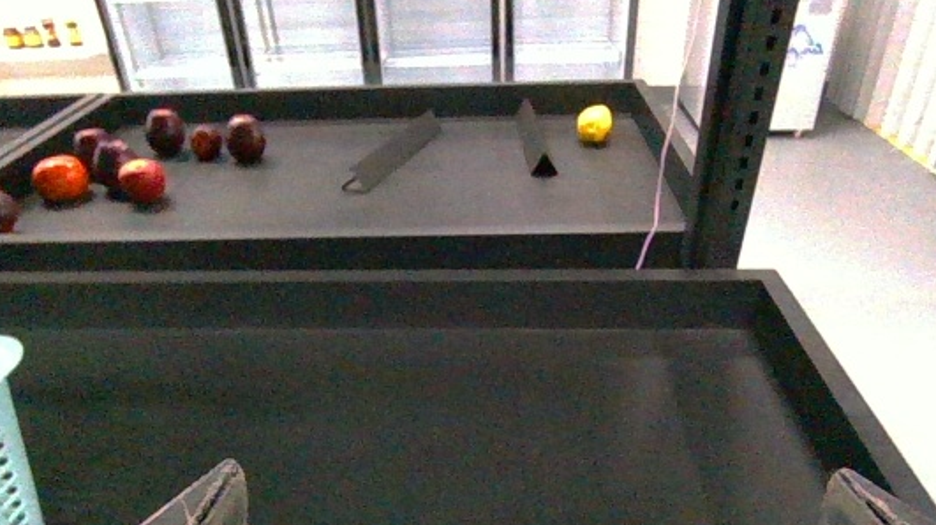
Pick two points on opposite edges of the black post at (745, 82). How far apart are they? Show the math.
Actual size ≈ 6.9 cm
Edges: (710, 74), (777, 90)
Size in the image = √((777 − 710)² + (90 − 74)²) = 69 px
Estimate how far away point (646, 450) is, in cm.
67.5
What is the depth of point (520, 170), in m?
1.27
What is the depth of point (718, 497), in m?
0.62
